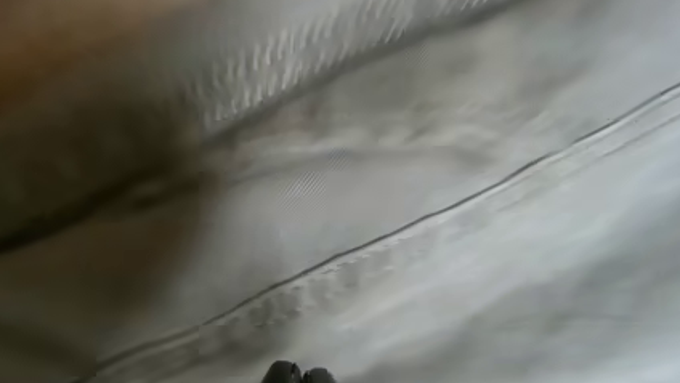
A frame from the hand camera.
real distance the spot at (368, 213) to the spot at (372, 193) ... 0.2 inches
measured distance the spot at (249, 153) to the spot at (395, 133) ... 1.4 inches
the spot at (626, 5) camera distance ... 5.3 inches
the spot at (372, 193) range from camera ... 5.0 inches
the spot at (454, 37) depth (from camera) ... 4.8 inches
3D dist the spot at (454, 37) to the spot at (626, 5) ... 1.9 inches
